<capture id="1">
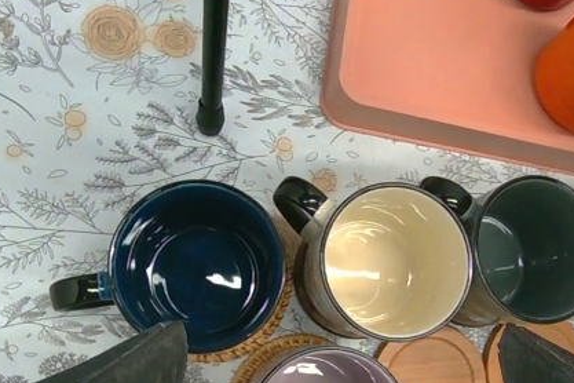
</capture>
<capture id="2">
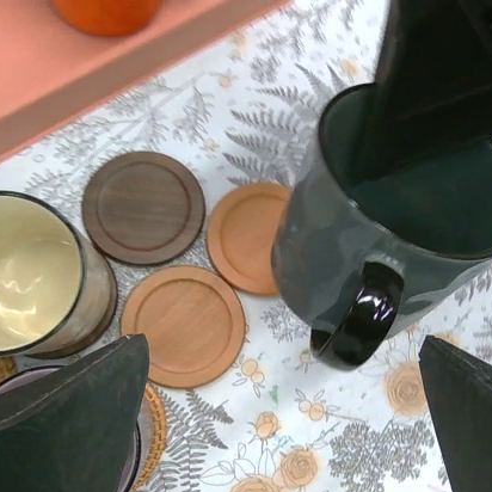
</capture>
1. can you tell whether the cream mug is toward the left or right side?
left
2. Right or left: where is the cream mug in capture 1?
right
